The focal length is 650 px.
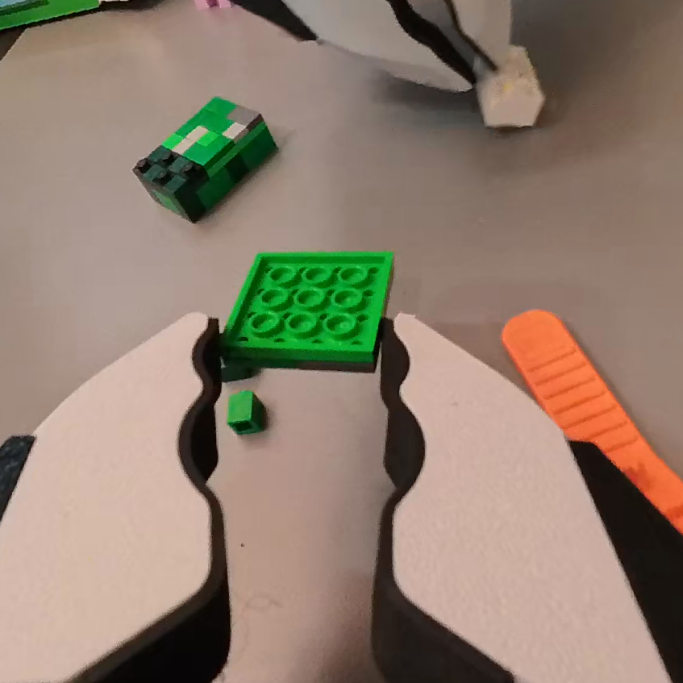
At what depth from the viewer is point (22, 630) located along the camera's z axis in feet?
0.21

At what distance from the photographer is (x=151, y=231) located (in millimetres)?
263

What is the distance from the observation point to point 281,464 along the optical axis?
18.0cm

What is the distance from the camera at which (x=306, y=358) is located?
12.8cm

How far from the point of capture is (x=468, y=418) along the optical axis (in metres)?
0.10

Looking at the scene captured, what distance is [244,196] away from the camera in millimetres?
257
